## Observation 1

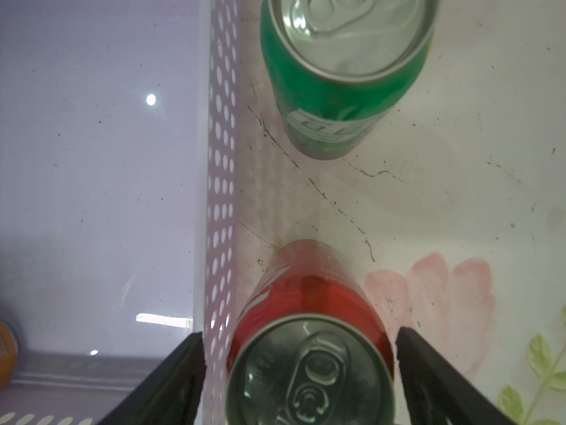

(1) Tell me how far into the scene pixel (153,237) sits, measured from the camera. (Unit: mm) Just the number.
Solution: 200
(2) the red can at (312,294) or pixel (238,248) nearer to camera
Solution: red can at (312,294)
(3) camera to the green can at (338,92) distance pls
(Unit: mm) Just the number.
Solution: 78
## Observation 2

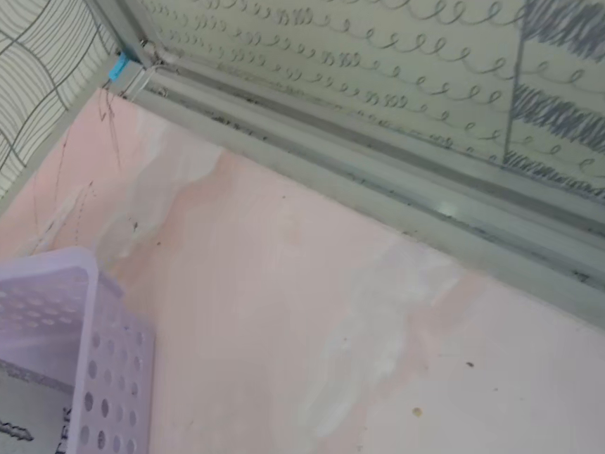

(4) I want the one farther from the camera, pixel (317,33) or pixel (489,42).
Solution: pixel (317,33)
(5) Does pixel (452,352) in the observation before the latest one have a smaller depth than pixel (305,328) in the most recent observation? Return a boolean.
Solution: True
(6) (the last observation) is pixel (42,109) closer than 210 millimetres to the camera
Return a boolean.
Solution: False
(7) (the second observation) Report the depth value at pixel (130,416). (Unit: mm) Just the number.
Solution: 240
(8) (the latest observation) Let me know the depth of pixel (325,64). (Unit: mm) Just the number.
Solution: 363
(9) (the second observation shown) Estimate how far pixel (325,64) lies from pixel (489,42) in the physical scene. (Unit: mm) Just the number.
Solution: 118
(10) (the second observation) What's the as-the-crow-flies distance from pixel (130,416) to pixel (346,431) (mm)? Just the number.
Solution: 113
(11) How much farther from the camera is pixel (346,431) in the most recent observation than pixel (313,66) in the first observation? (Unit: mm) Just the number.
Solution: 169
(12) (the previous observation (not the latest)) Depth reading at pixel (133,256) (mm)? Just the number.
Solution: 202
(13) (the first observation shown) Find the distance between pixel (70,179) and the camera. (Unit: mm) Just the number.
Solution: 205
